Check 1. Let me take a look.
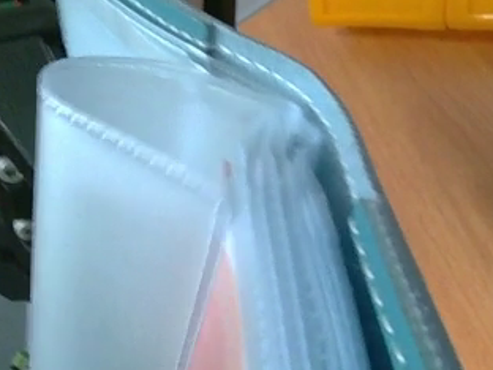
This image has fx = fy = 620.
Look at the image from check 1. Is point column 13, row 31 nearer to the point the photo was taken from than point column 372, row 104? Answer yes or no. yes
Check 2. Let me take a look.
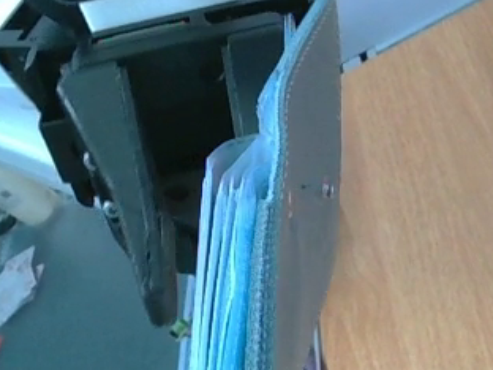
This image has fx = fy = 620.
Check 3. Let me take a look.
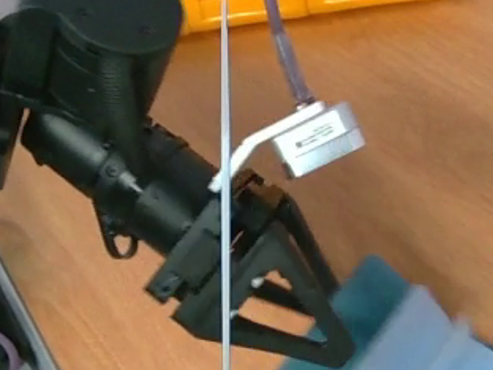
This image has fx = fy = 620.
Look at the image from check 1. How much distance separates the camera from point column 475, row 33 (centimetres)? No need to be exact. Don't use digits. forty-seven centimetres
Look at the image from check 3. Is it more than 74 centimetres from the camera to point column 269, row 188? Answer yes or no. no
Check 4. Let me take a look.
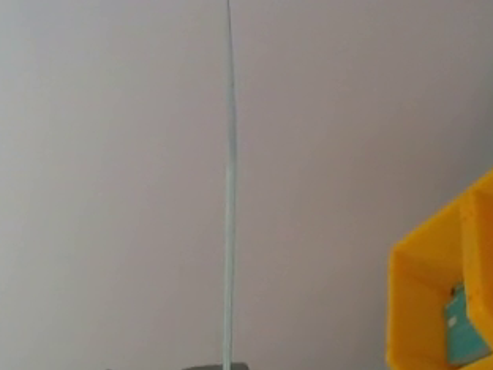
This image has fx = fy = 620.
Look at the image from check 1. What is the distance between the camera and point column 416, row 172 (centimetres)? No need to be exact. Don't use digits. forty-three centimetres
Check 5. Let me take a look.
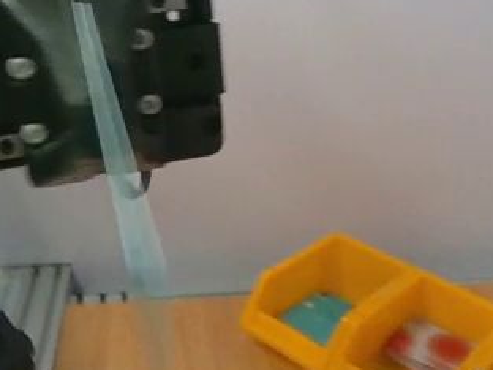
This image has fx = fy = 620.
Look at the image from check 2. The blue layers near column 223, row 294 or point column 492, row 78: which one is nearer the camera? the blue layers near column 223, row 294
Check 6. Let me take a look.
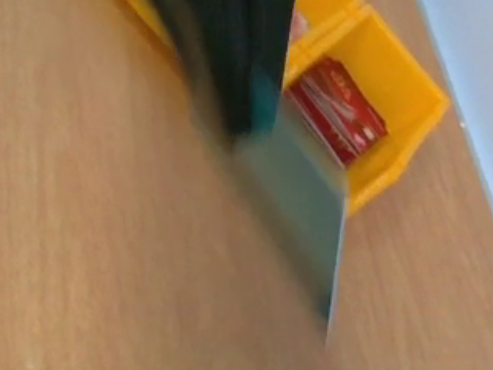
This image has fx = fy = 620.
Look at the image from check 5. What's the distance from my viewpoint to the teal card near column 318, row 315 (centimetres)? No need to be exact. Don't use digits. seventy-four centimetres
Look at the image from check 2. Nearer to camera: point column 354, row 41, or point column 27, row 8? point column 27, row 8
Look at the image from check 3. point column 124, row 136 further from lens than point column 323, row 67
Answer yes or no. no
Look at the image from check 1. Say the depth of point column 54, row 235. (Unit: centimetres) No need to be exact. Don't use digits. eleven centimetres
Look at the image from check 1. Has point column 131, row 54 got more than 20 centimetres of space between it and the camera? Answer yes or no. no
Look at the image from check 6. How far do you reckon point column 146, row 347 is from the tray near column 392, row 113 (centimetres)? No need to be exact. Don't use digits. thirty-three centimetres
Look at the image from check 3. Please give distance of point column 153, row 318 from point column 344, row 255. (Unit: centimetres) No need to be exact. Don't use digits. sixteen centimetres
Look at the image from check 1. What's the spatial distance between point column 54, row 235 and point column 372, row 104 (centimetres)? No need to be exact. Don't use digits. forty centimetres
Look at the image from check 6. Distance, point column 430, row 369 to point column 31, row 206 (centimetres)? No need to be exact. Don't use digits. thirty-five centimetres
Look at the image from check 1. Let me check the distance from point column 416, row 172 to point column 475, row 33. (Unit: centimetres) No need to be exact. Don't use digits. twelve centimetres
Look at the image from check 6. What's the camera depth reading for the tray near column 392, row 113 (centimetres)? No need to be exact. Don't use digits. fifty-nine centimetres
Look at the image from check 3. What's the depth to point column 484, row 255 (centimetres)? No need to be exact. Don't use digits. forty-one centimetres
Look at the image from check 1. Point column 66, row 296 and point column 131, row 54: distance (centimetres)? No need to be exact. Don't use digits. five centimetres
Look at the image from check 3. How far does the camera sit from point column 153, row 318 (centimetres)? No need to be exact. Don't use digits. forty-eight centimetres
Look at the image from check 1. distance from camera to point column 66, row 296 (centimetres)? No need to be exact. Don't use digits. twelve centimetres
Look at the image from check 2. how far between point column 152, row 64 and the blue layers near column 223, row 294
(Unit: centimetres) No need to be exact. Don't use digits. twelve centimetres
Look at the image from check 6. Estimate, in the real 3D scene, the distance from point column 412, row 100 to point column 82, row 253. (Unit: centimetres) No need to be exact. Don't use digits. thirty-four centimetres
